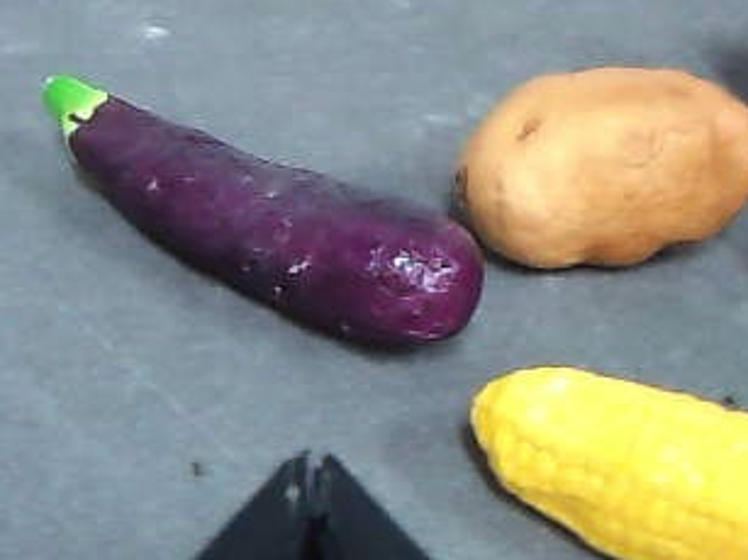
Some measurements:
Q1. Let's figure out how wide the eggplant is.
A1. Roughly 3.7 centimeters

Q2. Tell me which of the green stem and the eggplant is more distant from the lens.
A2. The green stem

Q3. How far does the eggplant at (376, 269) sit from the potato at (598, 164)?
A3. Roughly 7.9 centimeters

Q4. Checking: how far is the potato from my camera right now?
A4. Roughly 32.0 centimeters

